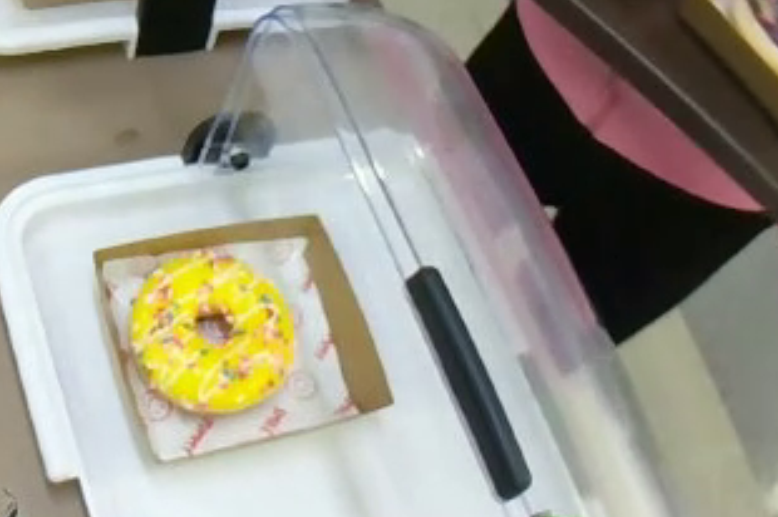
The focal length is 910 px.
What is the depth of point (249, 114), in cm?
52.0
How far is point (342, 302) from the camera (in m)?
0.536
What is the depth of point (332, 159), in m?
0.597
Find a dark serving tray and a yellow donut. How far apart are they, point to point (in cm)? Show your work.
Dark serving tray: at (631, 23), depth ~ 46.5 cm
Yellow donut: at (212, 325), depth ~ 49.9 cm
Difference in the image plane ~ 28.9 cm
Depth difference = 49.9 - 46.5 = 3.4 cm
Straight-line distance = sqrt(difference in the image plane**2 + depth difference**2) = sqrt(28.9**2 + 3.4**2) = 29.1 cm
